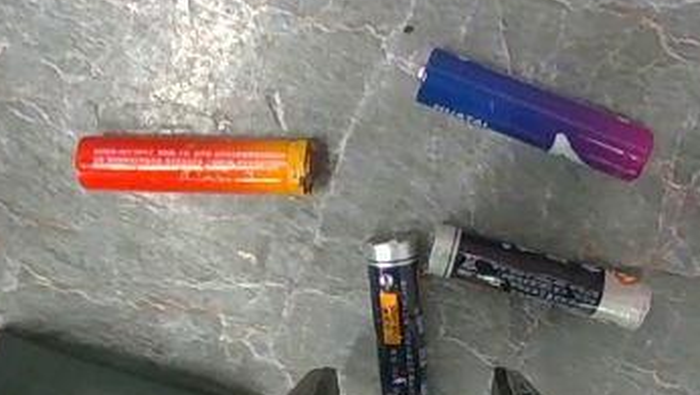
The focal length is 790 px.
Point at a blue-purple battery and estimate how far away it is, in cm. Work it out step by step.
Pixel: (595, 138)
Endpoints: (421, 71), (648, 158)
Span in the image = √((648 - 421)² + (158 - 71)²) = 243 px
True span ≈ 4.3 cm
Distance from the camera = focal length × true span / span in the image = 790 × 4.3 / 243 = 14.0 cm
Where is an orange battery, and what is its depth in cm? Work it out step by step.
Pixel: (187, 165)
Endpoints: (75, 161), (312, 168)
Span in the image = √((312 - 75)² + (168 - 161)²) = 237 px
True span ≈ 4.3 cm
Distance from the camera = focal length × true span / span in the image = 790 × 4.3 / 237 = 14.3 cm
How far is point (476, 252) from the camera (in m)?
0.147
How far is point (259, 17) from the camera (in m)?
0.145
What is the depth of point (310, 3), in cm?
14.4
